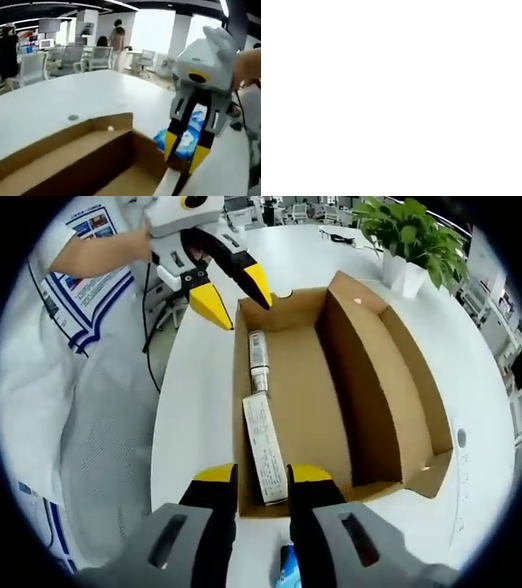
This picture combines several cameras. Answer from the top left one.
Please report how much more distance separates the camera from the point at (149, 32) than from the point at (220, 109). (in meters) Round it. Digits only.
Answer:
4.84
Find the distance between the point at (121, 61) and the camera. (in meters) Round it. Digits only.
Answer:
3.81
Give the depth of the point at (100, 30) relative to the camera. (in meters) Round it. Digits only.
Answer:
5.91
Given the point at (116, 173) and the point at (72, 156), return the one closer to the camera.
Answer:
point at (72, 156)
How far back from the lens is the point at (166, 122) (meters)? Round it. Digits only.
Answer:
0.55
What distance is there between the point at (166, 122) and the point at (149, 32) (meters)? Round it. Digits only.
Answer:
5.16
